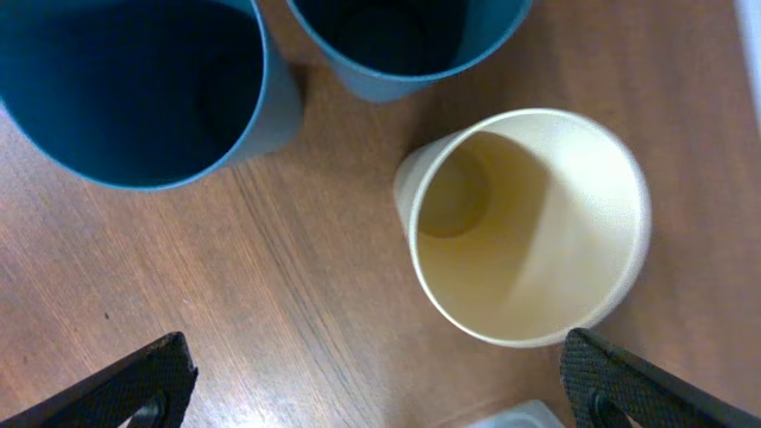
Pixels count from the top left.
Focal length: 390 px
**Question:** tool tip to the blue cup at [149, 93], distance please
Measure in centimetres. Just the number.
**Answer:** 19.3

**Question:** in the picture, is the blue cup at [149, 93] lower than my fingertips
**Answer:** no

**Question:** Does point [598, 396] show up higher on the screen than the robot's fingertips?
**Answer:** no

